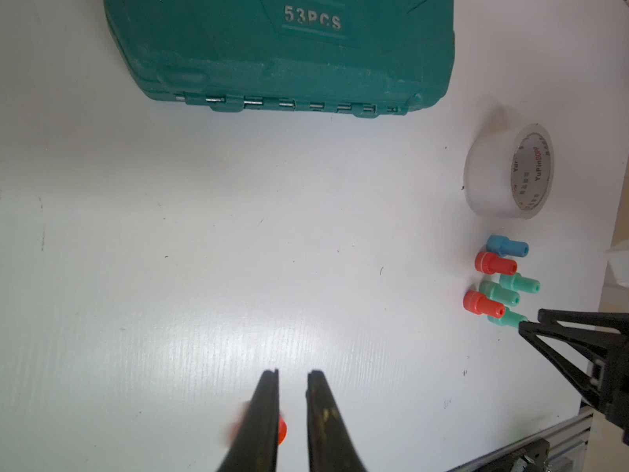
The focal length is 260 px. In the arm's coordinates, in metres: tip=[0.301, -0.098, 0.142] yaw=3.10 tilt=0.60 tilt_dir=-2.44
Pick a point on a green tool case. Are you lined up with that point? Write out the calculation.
Green tool case: at (361, 58)
Going straight down, the gripper lands at: (221, 291)
Offset right in the picture ≈ 0.084 m
Offset up in the picture ≈ 0.156 m
Picture right, in the arm's axes = (cos(yaw), sin(yaw)) = (cos(3.10), sin(3.10)) = (-0.999, 0.042)
Picture up, in the arm's axes = (-sin(yaw), cos(yaw)) = (-0.042, -0.999)
Move = offset right × picture right + offset up × picture up = 0.084 × (-0.999, 0.042) + 0.156 × (-0.042, -0.999) = (-0.090, -0.152) m
New position = tip + move = (0.301, -0.098) + (-0.090, -0.152) = (0.211, -0.250) m
Distance to move = √((-0.090)² + (-0.152)²) = 0.177 m
Lined up (within 0.02 m)? 0.177 ≥ 0.02, so no
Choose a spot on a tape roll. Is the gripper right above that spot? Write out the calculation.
Tape roll: at (508, 174)
Going straight down, the gripper lands at: (221, 291)
Offset right in the picture ≈ 0.287 m
Offset up in the picture ≈ 0.096 m
Picture right, in the arm's axes = (cos(yaw), sin(yaw)) = (cos(3.10), sin(3.10)) = (-0.999, 0.042)
Picture up, in the arm's axes = (-sin(yaw), cos(yaw)) = (-0.042, -0.999)
Move = offset right × picture right + offset up × picture up = 0.287 × (-0.999, 0.042) + 0.096 × (-0.042, -0.999) = (-0.291, -0.084) m
New position = tip + move = (0.301, -0.098) + (-0.291, -0.084) = (0.010, -0.182) m
Distance to move = √((-0.291)² + (-0.084)²) = 0.303 m
Lined up (within 0.02 m)? 0.303 ≥ 0.02, so no
